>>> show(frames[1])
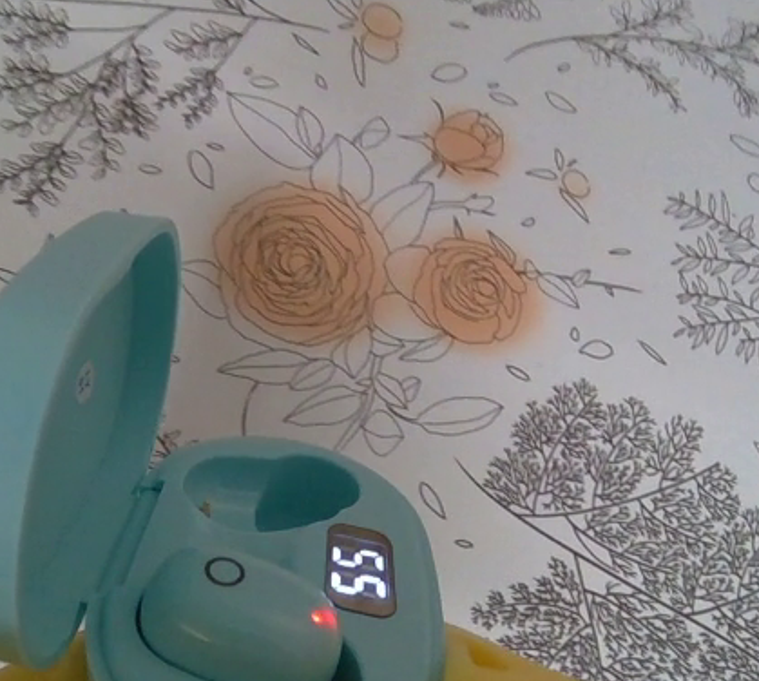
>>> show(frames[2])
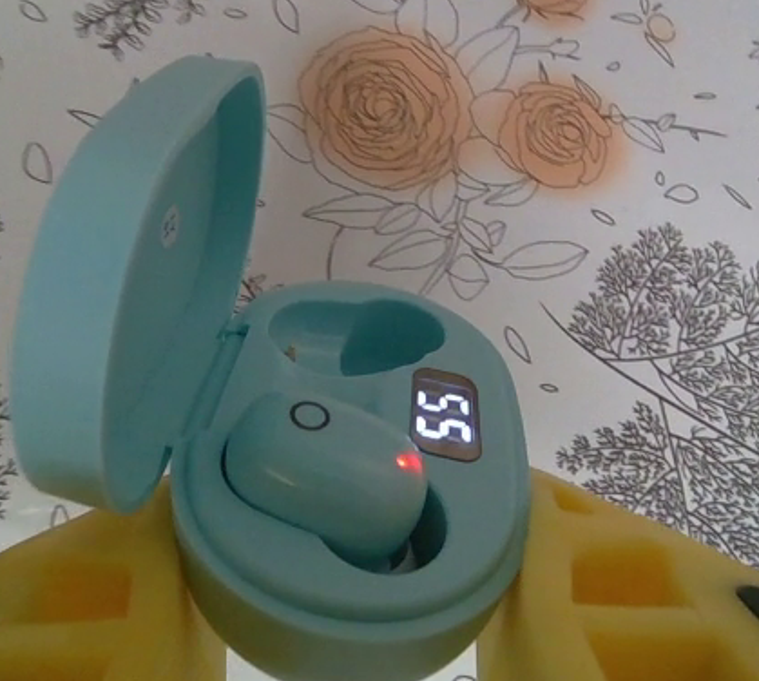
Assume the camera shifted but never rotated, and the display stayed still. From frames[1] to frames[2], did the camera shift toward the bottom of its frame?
yes
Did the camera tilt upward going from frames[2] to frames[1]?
yes
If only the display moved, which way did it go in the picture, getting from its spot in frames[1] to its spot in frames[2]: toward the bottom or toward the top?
toward the top
